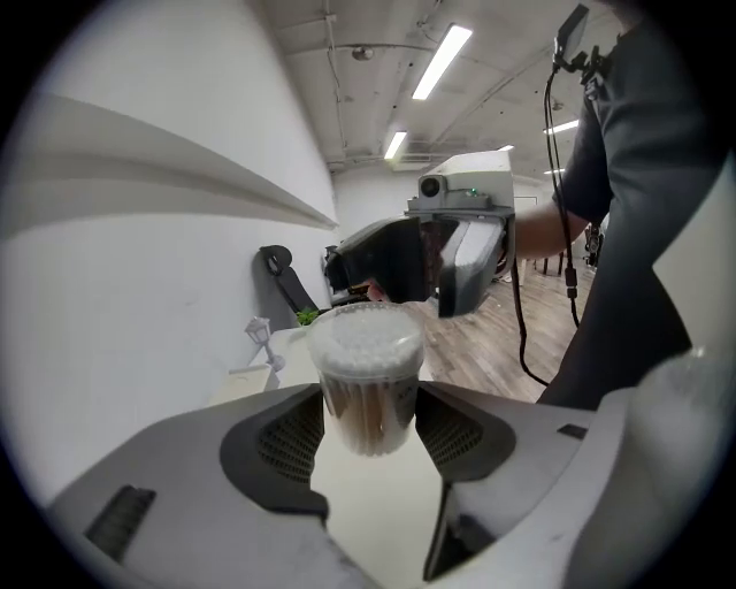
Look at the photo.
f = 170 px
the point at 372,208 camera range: 15 feet
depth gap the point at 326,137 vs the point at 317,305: 2 feet
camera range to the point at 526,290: 8 feet
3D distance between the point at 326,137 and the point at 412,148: 7 feet
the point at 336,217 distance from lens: 14 feet
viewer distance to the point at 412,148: 12 feet
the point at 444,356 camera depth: 5 feet
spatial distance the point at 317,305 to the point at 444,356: 5 feet
